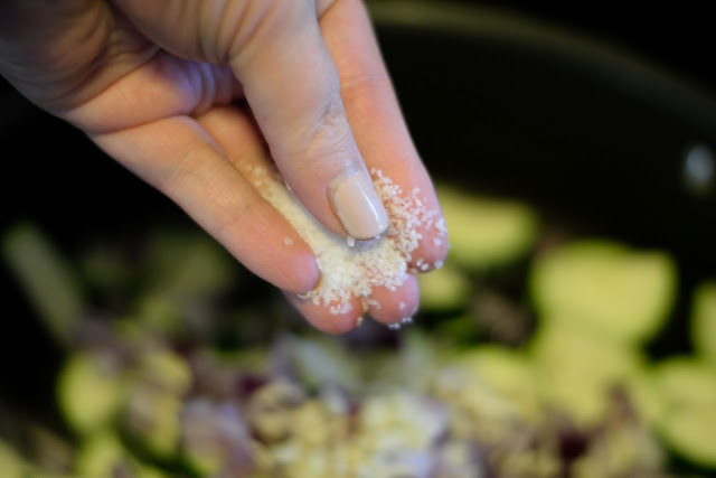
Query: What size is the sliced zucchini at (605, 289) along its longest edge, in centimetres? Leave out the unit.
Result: 4.2
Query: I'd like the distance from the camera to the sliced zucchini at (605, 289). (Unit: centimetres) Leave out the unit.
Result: 26.7
